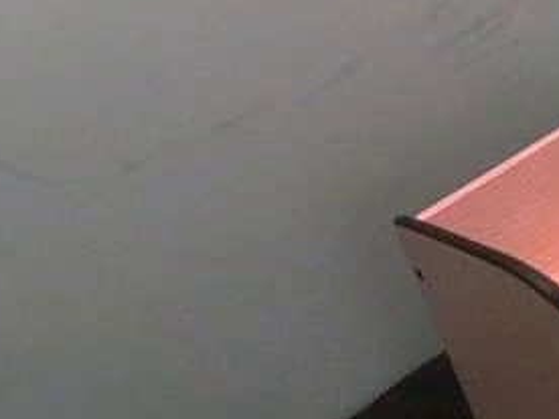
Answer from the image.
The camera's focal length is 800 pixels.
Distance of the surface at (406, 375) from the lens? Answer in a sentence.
Its depth is about 472 mm.
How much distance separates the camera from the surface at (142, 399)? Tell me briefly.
About 425 mm from the camera.
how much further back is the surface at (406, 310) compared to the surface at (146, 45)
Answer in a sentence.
The surface at (406, 310) is 93 mm farther back.
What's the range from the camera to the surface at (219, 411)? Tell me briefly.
Maybe 442 mm.
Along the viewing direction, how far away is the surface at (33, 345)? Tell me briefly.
About 397 mm.
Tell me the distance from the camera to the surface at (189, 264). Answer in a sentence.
It's about 410 mm away.
